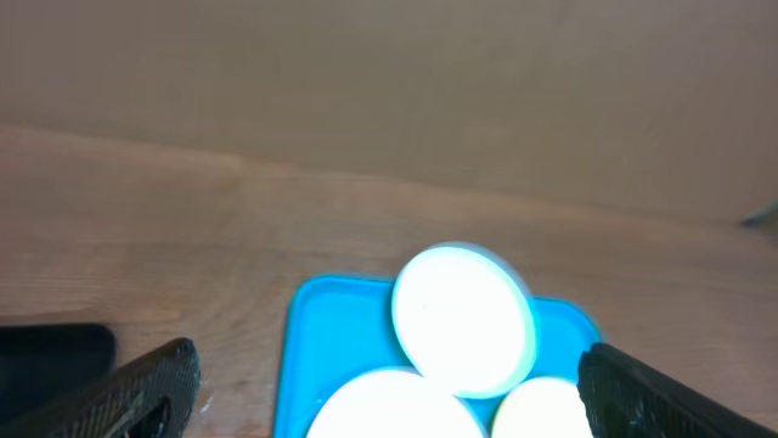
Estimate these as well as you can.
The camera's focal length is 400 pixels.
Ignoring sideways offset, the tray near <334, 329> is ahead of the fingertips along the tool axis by 278mm.
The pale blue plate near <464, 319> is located 424mm from the end effector's fingertips.
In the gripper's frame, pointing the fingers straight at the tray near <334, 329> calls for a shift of 64mm left and 236mm down.
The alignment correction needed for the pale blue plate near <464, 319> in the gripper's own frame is 93mm right and 259mm down.
